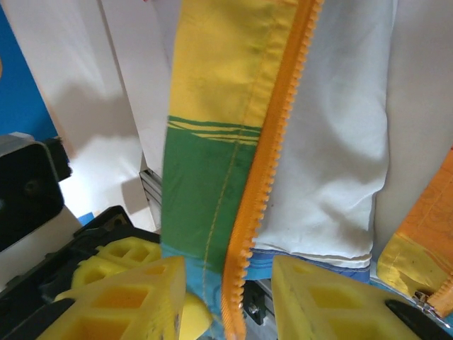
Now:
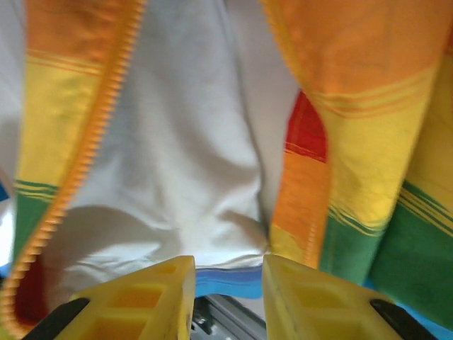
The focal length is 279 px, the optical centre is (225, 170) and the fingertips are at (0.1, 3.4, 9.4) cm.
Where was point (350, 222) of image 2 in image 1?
out of view
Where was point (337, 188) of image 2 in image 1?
out of view
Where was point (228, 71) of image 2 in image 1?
[381, 50]
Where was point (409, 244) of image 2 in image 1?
out of view
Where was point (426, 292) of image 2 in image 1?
out of view
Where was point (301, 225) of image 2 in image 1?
[448, 241]
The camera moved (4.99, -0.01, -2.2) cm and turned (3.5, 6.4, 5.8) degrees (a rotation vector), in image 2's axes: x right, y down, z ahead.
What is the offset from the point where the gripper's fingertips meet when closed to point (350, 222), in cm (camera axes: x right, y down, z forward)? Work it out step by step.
Same point in image 1: out of view, so can't triangulate
Depth by eye ~ 12.4 cm
Right of the camera = (x - centre x) * depth / focal length = (350 - 225) * 12.4 / 279 = 5.6 cm
Down from the camera = (y - centre y) * depth / focal length = (222 - 170) * 12.4 / 279 = 2.3 cm
Offset = (right, down, depth) - fingertips = (5.6, 2.3, 12.4) - (0.1, 3.4, 9.4) = (5.5, -1.1, 3.0) cm
Would the fingertips close on that exact spot? no
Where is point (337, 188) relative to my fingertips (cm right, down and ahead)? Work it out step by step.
Same point in image 1: out of view, so can't triangulate
Depth by eye ~ 12.2 cm
Right of the camera = (x - centre x) * depth / focal length = (337 - 225) * 12.2 / 279 = 4.9 cm
Down from the camera = (y - centre y) * depth / focal length = (188 - 170) * 12.2 / 279 = 0.8 cm
Offset = (right, down, depth) - fingertips = (4.9, 0.8, 12.2) - (0.1, 3.4, 9.4) = (4.8, -2.6, 2.8) cm
Would the fingertips close on that exact spot? no
